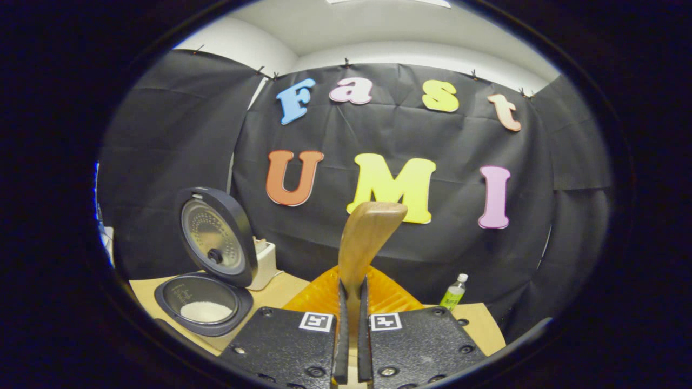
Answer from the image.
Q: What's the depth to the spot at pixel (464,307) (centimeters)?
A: Seen from the camera, the spot at pixel (464,307) lies at a depth of 45.1 cm.
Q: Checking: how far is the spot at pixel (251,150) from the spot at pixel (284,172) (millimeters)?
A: A string stretched from the spot at pixel (251,150) to the spot at pixel (284,172) would measure 319 mm.
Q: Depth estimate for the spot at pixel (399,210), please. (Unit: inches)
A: The spot at pixel (399,210) lies at roughly 3.5 in from the camera.
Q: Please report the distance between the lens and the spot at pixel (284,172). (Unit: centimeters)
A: Measured from the camera, the spot at pixel (284,172) is 82.9 cm away.
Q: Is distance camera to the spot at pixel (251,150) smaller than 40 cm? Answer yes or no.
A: no
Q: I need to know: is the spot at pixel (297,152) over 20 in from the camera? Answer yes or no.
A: yes
